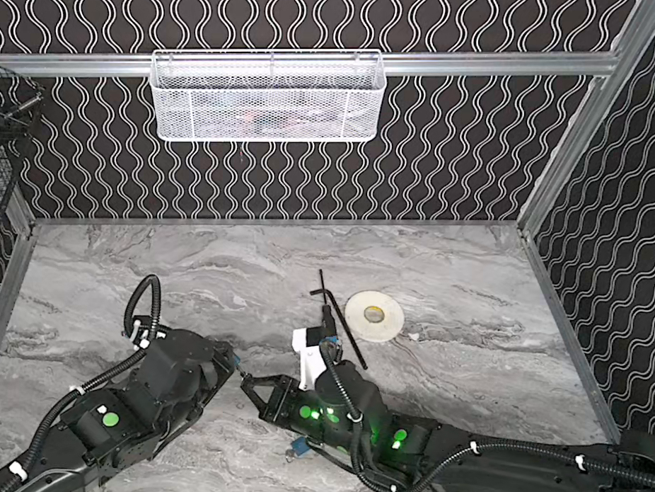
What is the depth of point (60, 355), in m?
1.007
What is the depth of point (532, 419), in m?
0.929
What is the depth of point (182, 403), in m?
0.576
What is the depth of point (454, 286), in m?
1.116
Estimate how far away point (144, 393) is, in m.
0.561
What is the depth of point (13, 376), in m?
0.979
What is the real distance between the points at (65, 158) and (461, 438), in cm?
95.0
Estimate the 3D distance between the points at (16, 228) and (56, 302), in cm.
26.9
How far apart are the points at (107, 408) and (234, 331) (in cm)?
51.6
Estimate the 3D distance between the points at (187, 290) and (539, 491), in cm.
75.3
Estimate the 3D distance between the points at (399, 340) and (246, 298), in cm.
31.4
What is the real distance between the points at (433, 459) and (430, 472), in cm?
1.7
